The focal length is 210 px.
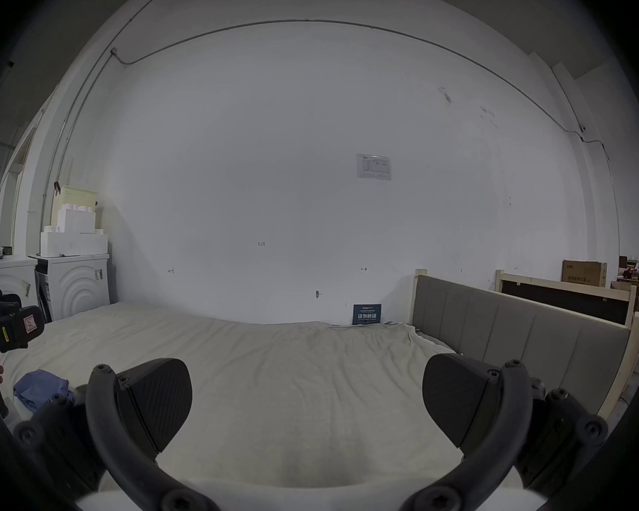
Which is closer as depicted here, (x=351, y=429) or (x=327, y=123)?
(x=351, y=429)

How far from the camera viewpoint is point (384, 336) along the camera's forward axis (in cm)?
96.8

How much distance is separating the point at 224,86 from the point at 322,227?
1.34 m

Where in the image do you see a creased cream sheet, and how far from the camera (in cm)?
(302, 372), 65.5 cm

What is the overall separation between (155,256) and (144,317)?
451mm

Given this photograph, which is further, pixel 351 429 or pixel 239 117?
pixel 239 117

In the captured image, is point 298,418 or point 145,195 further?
point 145,195

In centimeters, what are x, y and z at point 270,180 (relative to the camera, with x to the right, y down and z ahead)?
(-29.1, -45.3, 118.1)

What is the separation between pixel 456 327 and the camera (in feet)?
2.33

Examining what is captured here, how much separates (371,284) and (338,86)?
4.603 ft

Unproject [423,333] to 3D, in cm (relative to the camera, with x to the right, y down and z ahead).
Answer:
(52.8, 39.5, 93.3)

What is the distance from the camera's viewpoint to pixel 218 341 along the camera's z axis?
0.82m

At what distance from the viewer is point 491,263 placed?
1.27 metres

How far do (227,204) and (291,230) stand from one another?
1.424ft

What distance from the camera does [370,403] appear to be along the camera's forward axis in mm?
492

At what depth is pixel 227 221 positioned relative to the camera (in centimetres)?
117.5

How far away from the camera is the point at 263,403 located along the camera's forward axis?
0.48 meters

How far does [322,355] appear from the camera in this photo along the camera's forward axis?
2.587ft

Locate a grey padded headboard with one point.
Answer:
(510, 338)
